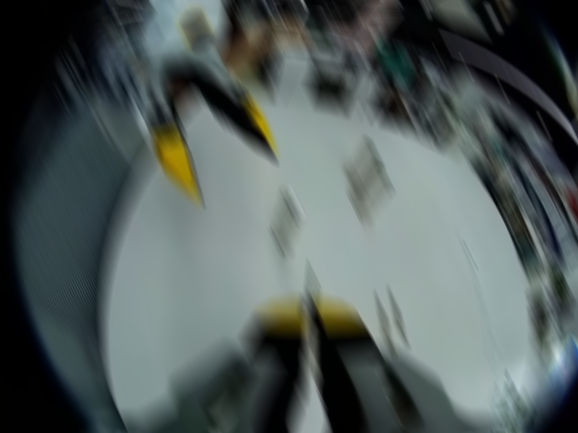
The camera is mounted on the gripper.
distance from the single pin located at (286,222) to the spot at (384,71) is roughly 1758 mm
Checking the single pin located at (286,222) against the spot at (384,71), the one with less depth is the single pin located at (286,222).
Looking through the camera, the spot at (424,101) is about 1701 mm away.
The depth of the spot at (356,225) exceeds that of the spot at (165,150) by 141 mm.
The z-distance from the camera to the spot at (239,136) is 292 mm.
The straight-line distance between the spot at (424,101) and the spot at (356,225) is 2600 mm.
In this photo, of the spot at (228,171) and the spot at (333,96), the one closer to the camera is the spot at (228,171).
